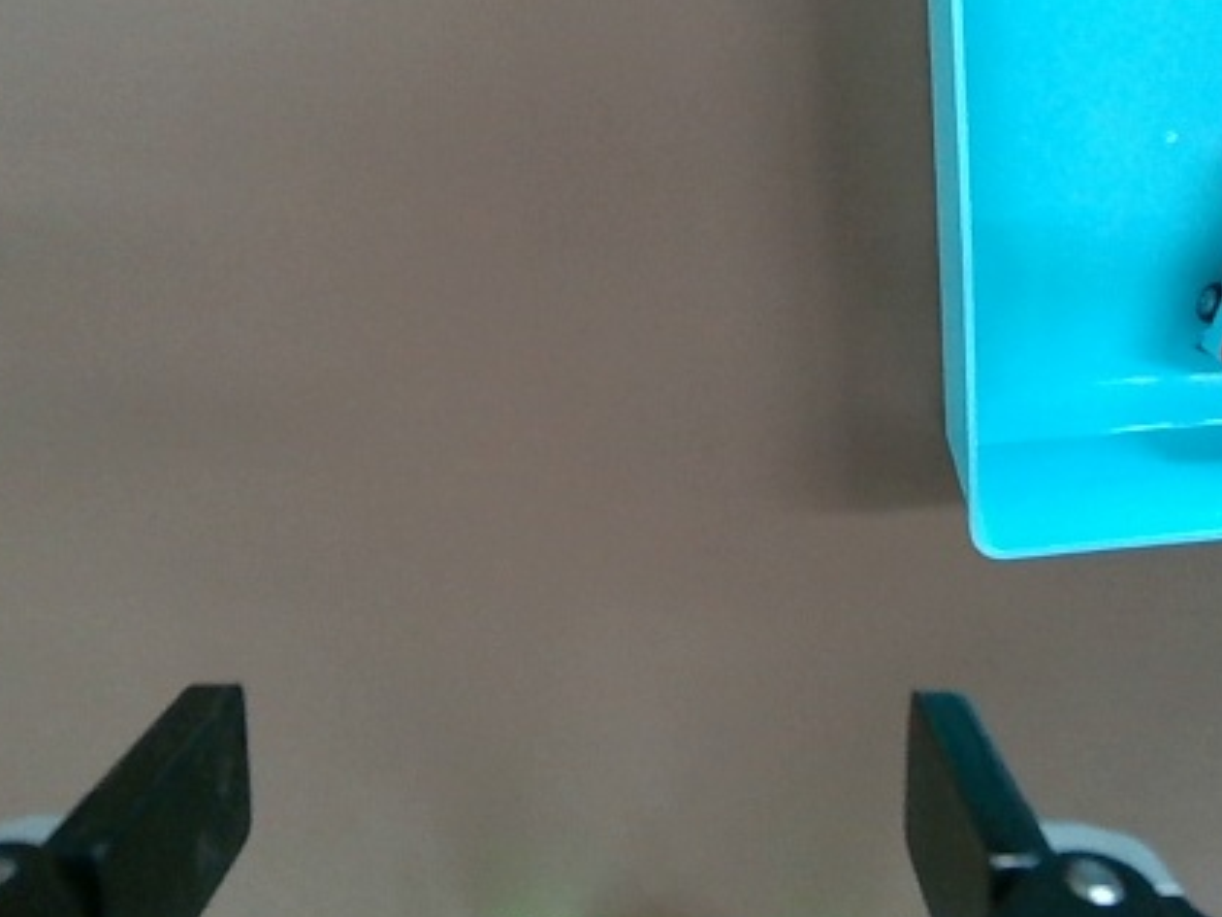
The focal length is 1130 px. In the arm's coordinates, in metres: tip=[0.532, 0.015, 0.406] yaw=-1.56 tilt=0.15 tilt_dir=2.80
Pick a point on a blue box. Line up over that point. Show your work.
Blue box: pixel (961, 187)
Where the gripper would land: (672, 222)
Offset right in the image ~ 0.119 m
Offset up in the image ~ 0.032 m
Image right, in the arm's axes = (cos(yaw), sin(yaw)) = (cos(-1.56), sin(-1.56)) = (0.011, -1.000)
Image up, in the arm's axes = (-sin(yaw), cos(yaw)) = (1.000, 0.011)
Move = offset right * image right + offset up * image up = 0.119 * (0.011, -1.000) + 0.032 * (1.000, 0.011) = (0.033, -0.119) m
Target = tip + move = (0.532, 0.015) + (0.033, -0.119) = (0.565, -0.104) m
Length of the move = sqrt(0.033**2 + (-0.119)**2) = 0.123 m
Lined up to begin with (within 0.02 m)? 0.123 >= 0.02, so no
